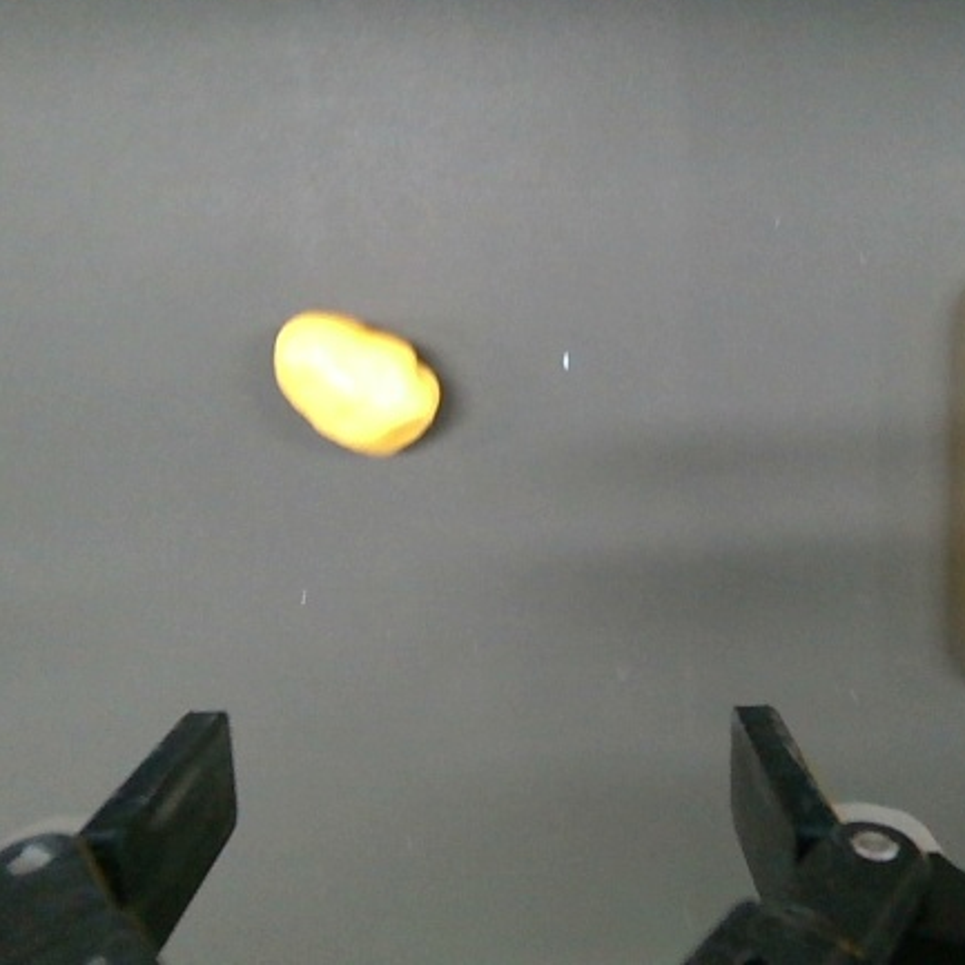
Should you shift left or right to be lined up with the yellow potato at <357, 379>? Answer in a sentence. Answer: To reach the yellow potato at <357, 379>, the hand has to go left.
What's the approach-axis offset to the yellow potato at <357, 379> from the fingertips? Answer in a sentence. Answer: Projected onto the approach axis, the distance from the fingertips to the yellow potato at <357, 379> comes to 29.9 cm.
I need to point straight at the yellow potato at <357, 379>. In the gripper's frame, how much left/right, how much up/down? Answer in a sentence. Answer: To line the gripper up with the yellow potato at <357, 379> in its own frame, it should move 8.6 cm left and 6.8 cm up.
